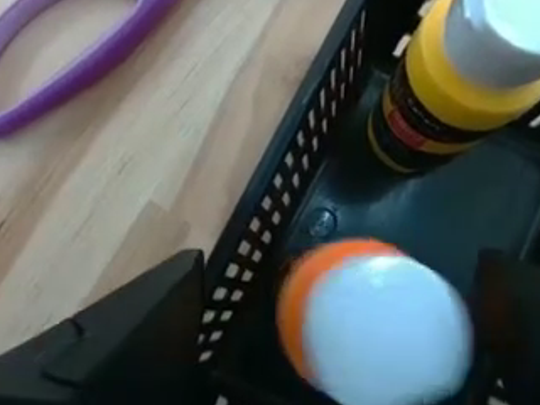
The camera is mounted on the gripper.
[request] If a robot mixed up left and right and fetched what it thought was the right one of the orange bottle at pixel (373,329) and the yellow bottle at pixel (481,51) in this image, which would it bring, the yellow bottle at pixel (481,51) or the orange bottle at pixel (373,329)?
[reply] the orange bottle
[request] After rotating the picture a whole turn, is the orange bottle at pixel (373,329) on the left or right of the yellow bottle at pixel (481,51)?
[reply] left
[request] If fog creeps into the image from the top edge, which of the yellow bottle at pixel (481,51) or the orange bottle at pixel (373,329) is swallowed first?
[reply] the yellow bottle
